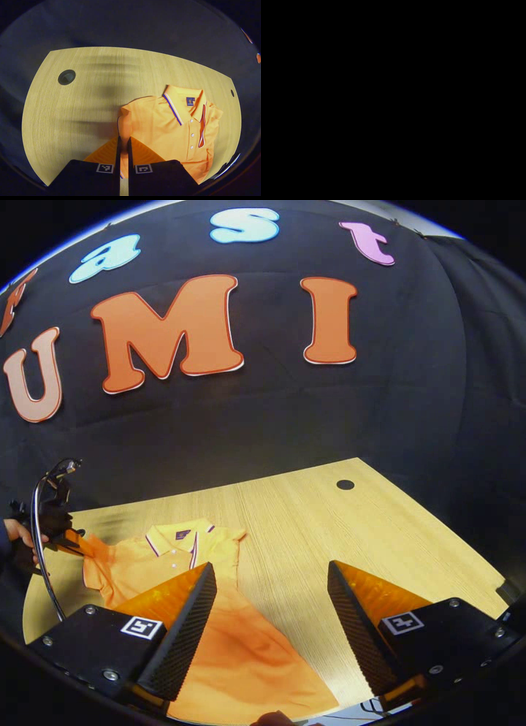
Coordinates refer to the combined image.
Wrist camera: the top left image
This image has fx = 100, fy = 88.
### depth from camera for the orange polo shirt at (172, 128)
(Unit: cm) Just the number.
24

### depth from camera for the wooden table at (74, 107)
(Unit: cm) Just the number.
22

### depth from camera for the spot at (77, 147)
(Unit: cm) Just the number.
18

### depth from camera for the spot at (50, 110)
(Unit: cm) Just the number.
20

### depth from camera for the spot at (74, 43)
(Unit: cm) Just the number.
26

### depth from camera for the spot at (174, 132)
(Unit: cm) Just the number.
23

